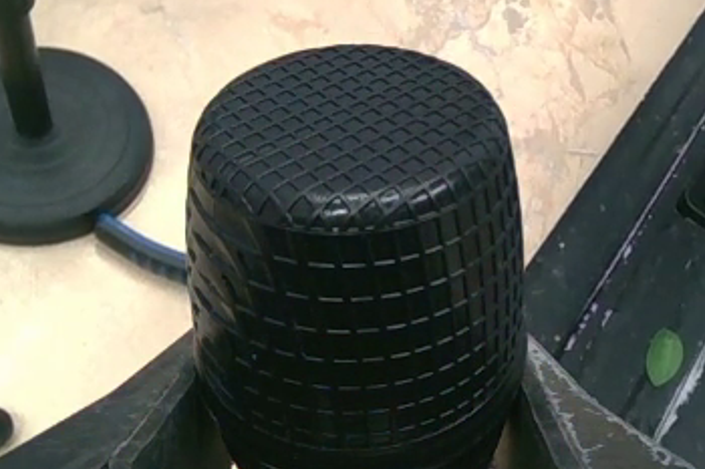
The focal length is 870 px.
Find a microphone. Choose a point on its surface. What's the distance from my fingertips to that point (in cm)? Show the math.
Where the fingertips would meet: pixel (371, 340), depth: about 14.8 cm
Microphone: pixel (351, 162), depth: about 9.1 cm
Ahead = object depth - fingertip depth = 9.1 - 14.8 = -5.7 cm
Right of the fingertips: about 0.1 cm
Down from the fingertips: about -2.8 cm
Straight-line distance = sqrt(ahead^2 + right^2 + down^2) = sqrt((-5.7)^2 + 0.1^2 + (-2.8)^2) = 6.4 cm
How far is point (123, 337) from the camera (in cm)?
39.5
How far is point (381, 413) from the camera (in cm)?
9.9
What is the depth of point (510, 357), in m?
0.110
